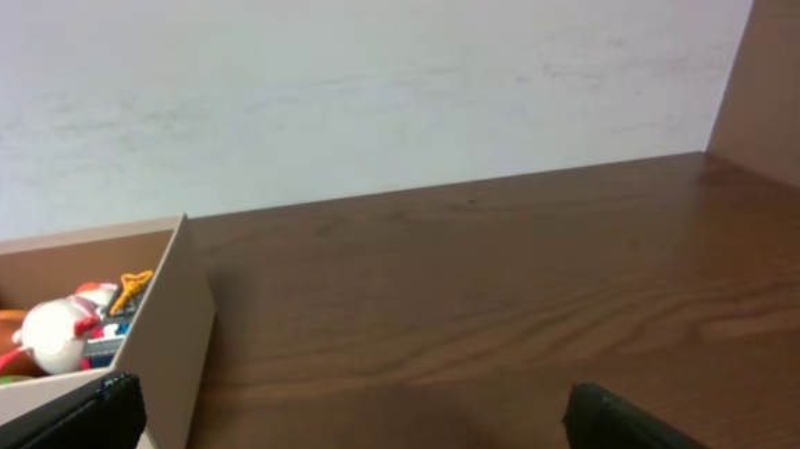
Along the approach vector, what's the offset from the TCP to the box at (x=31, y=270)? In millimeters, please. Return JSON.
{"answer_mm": 263}
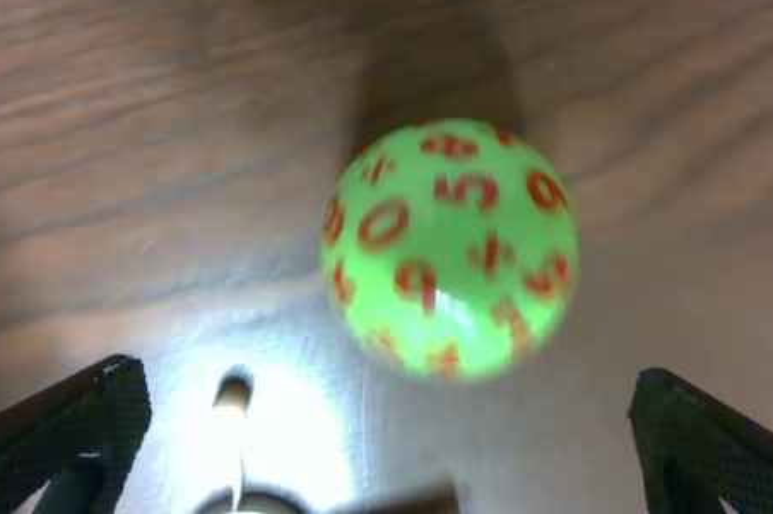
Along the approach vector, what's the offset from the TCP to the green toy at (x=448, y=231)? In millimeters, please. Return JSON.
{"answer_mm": 33}
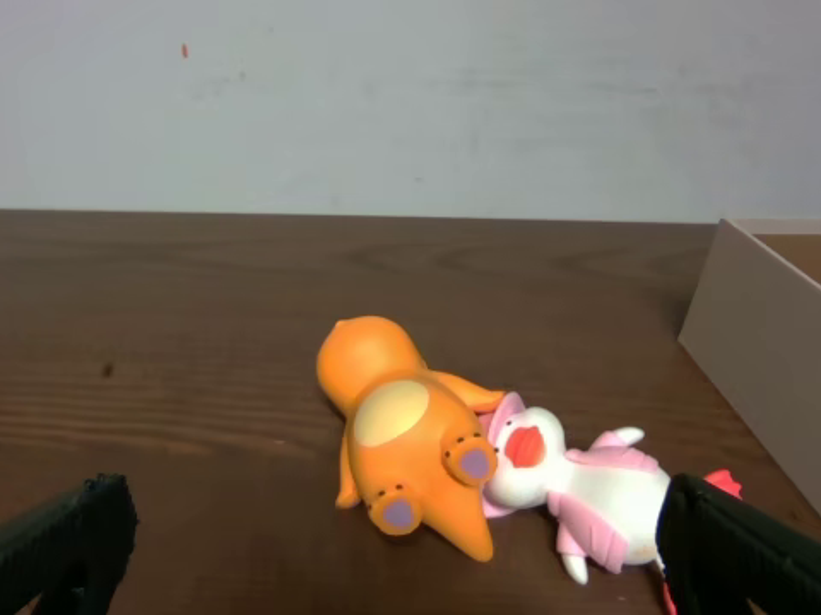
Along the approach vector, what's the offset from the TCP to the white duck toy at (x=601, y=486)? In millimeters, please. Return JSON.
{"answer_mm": 123}
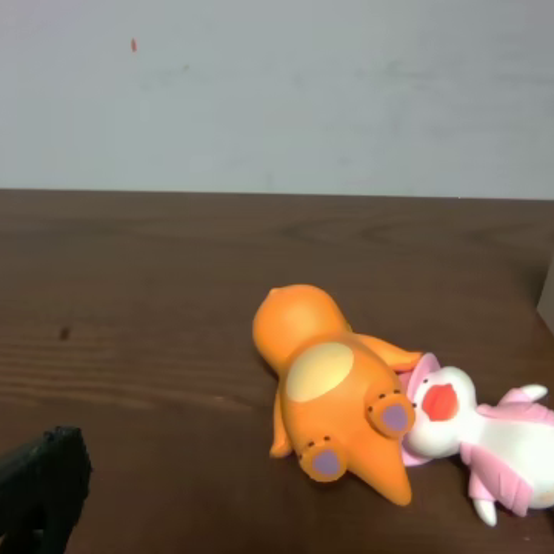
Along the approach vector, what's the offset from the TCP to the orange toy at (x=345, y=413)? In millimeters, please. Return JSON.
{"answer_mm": 120}
